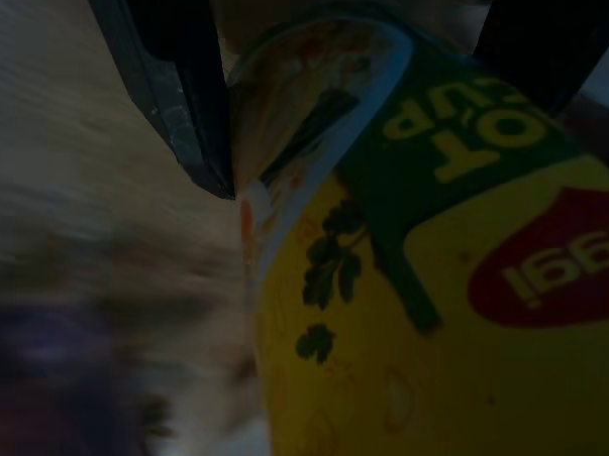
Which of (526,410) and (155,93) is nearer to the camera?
(526,410)

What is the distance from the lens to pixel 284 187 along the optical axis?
0.215 ft

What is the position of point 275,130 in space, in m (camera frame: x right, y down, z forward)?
(-0.005, -0.017, 0.072)

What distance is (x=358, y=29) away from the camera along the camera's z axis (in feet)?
0.241

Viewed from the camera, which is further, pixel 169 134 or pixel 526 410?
pixel 169 134

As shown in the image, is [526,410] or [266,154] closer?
[526,410]

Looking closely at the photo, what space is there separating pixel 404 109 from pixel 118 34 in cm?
4.5

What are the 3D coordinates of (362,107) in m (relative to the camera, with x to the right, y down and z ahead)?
(0.009, -0.019, 0.063)

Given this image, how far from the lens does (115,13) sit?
0.059m

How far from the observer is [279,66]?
0.264ft

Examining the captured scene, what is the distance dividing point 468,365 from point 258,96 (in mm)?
62

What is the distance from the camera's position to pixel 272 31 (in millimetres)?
87

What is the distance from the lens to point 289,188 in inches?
2.56

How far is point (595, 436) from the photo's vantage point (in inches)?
1.49

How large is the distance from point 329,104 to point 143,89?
3.1cm

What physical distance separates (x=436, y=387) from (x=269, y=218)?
3.6cm

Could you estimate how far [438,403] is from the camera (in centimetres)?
4.4

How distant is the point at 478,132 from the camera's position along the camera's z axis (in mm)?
58

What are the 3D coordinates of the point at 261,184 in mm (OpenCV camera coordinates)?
(-8, -8, 70)
